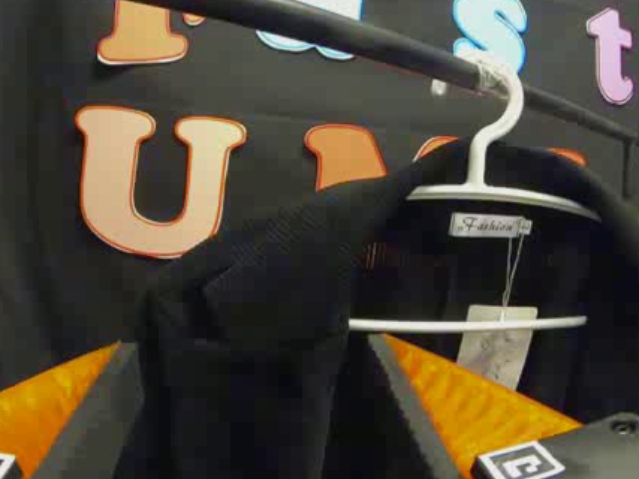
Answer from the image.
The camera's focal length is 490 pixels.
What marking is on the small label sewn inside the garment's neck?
The word "Fashion"
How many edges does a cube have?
A cube has twelve edges.
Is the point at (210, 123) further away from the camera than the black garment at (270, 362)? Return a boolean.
True
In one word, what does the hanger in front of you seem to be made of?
Plastic
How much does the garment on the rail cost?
Can't tell from the photo
